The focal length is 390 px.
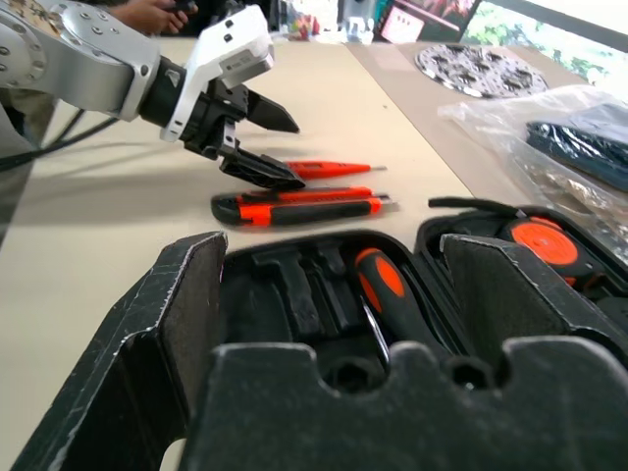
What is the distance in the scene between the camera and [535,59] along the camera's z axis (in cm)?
70.3

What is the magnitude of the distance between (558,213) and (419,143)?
17.3cm

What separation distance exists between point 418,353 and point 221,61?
0.822 ft

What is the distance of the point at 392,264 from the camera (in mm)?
260

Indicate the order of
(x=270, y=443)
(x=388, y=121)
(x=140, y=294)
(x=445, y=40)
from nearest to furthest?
(x=270, y=443) → (x=140, y=294) → (x=388, y=121) → (x=445, y=40)

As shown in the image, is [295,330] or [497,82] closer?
[295,330]

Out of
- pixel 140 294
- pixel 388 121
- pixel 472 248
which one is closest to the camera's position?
pixel 140 294

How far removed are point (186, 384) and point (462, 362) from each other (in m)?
0.045

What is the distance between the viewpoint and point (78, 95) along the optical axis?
0.253 meters

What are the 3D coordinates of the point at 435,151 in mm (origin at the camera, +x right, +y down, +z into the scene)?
(138, -88, 433)

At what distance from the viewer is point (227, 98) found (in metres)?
0.292

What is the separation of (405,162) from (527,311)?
0.359m

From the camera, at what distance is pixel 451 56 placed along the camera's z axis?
661 millimetres

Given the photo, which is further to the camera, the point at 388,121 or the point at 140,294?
the point at 388,121

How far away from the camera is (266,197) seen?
31.6 cm

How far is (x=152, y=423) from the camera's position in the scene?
0.061 m

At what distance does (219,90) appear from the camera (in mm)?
286

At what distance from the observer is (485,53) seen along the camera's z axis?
2.294 ft

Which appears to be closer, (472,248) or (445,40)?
(472,248)

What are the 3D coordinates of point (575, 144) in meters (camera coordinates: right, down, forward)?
(0.261, -0.085, 0.383)

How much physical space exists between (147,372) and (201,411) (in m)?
0.018

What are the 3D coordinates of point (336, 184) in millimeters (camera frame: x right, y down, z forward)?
(23, -43, 364)
